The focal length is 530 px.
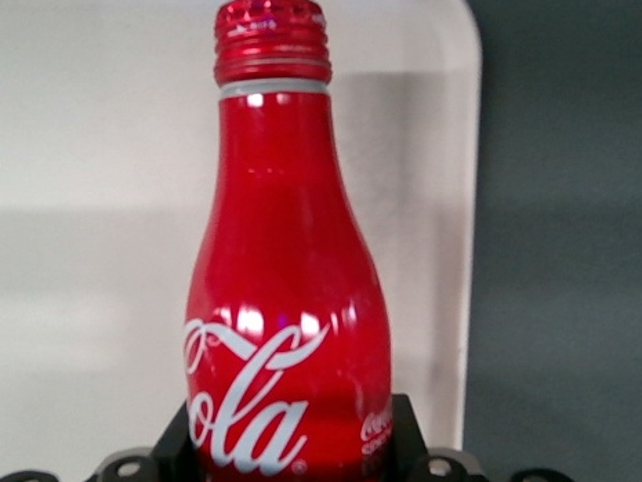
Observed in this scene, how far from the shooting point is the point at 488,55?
0.187 metres

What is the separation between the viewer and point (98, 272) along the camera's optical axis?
0.202 m

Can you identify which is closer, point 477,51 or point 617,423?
point 477,51

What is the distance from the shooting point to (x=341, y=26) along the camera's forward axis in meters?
0.187

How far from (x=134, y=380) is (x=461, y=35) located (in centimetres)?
17.5

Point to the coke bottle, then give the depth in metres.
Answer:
[286,319], 0.108 metres

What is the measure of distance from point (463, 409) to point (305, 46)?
14.4 centimetres

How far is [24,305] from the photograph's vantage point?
205 mm

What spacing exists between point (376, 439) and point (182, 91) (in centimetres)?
13.8

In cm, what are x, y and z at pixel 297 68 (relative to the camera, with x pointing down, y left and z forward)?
(-3.7, 0.5, 11.5)

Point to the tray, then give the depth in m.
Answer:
[43, 111], 0.195 m

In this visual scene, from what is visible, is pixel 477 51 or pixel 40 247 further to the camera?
pixel 40 247

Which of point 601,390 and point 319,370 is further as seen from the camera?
point 601,390

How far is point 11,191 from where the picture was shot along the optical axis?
199 millimetres

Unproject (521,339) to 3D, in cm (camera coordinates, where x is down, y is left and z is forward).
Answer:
(3.7, -7.5, 19.9)

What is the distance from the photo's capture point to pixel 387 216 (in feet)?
0.638

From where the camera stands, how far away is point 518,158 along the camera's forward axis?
19.1cm

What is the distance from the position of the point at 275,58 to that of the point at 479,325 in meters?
0.131

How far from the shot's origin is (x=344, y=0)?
0.608 feet
